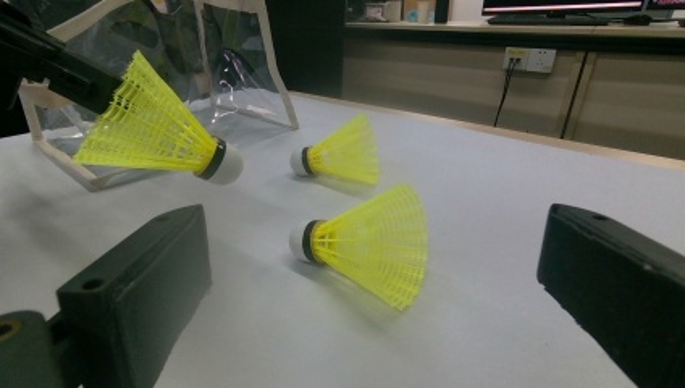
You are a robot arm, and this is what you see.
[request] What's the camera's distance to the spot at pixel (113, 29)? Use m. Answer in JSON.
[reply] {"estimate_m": 0.331}
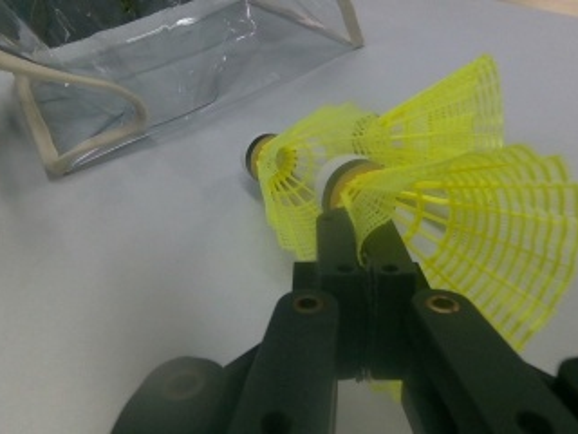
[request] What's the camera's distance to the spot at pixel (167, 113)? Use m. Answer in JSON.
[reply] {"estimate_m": 0.287}
